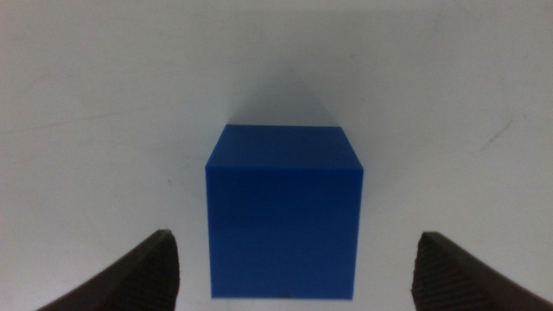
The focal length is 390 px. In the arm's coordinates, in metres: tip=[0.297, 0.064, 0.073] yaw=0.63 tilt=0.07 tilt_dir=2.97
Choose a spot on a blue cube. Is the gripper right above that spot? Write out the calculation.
Blue cube: pixel (285, 169)
Spot straight below the gripper: (298, 226)
Gap right in the image ≈ -0.005 m
Gap up in the image ≈ 0.022 m
Image right, in the arm's axes = (cos(yaw), sin(yaw)) = (cos(0.63), sin(0.63)) = (0.808, 0.589)
Image up, in the arm's axes = (-sin(yaw), cos(yaw)) = (-0.589, 0.808)
Move = gap right × image right + gap up × image up = -0.005 × (0.808, 0.589) + 0.022 × (-0.589, 0.808) = (-0.017, 0.015) m
New position = tip + move = (0.297, 0.064) + (-0.017, 0.015) = (0.280, 0.079) m
Length of the move = √((-0.017)² + 0.015²) = 0.023 m
Lined up (within 0.02 m)? 0.023 ≥ 0.02, so no
